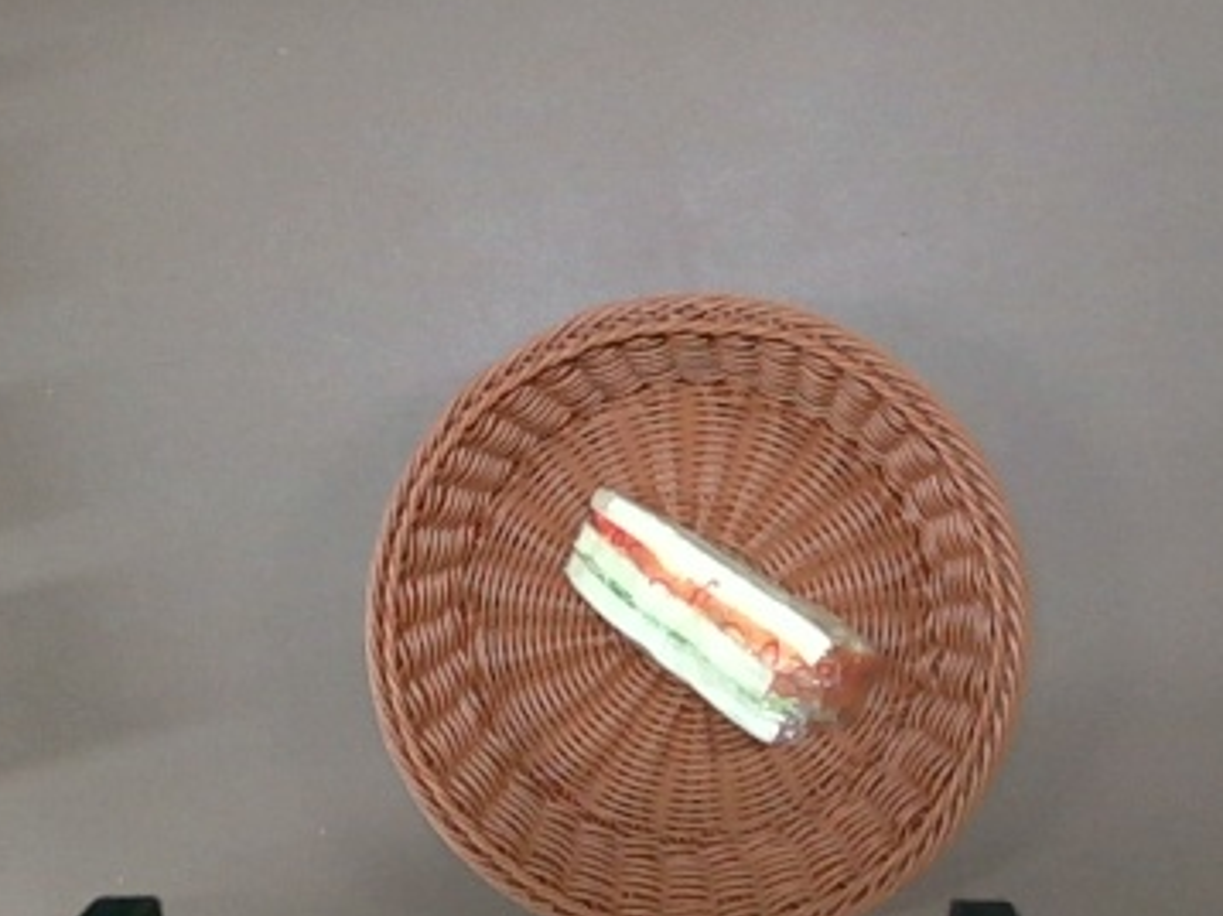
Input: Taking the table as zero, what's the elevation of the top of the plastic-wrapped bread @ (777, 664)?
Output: 12.3 centimetres
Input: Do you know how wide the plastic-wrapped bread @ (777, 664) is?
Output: 5.5 centimetres
